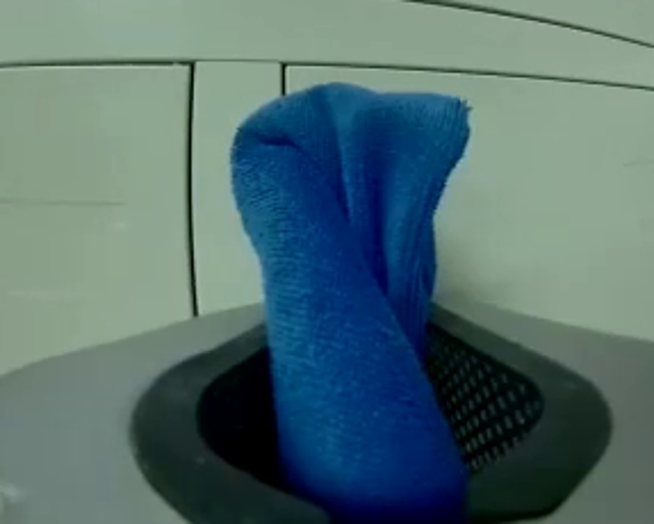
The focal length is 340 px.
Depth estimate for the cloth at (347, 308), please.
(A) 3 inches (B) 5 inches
A
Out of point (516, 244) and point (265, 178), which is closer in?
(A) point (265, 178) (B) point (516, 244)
A
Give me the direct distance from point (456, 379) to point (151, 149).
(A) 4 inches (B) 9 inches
A
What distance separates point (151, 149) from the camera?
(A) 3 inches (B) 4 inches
B
